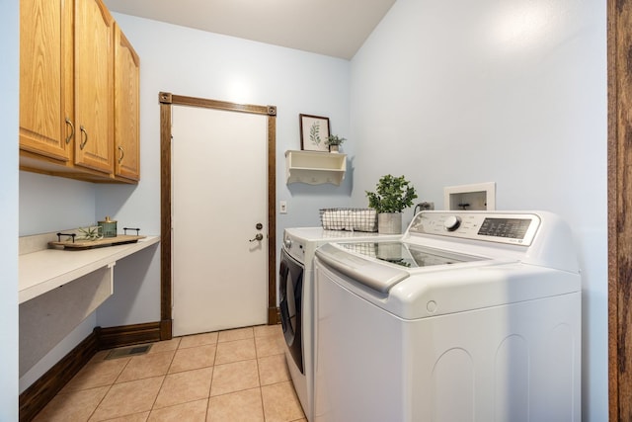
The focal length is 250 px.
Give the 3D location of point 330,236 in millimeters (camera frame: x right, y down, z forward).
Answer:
(77, 138, 1357)

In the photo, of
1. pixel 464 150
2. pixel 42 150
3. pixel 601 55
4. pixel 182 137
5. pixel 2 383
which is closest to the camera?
pixel 2 383

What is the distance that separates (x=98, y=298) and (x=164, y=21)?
2.22m

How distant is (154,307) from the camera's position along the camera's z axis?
2.15 m

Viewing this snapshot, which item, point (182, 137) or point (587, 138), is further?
point (182, 137)

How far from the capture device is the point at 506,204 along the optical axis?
1.12 meters

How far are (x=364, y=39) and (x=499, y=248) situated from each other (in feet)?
7.52

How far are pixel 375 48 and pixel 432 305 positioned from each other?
2.32m

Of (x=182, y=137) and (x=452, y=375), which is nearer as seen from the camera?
(x=452, y=375)

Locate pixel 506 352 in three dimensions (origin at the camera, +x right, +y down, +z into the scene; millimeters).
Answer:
(474, 352, 630)

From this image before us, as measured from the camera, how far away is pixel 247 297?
2.37 meters

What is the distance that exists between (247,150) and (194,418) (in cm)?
196

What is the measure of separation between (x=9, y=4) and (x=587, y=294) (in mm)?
1721

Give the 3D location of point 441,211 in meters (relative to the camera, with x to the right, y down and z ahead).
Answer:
(0.59, 0.00, 1.18)

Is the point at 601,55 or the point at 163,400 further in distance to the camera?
the point at 163,400

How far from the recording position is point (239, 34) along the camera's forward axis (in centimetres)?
230

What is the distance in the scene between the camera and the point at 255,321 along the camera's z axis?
2383 millimetres

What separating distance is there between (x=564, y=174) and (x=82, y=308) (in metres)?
2.22

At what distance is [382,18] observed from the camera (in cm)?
208

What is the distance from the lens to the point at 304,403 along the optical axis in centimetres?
132

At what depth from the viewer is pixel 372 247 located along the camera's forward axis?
1.10 meters

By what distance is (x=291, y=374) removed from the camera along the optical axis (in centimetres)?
156

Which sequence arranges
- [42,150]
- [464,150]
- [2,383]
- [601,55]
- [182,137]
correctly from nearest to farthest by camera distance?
[2,383], [601,55], [42,150], [464,150], [182,137]
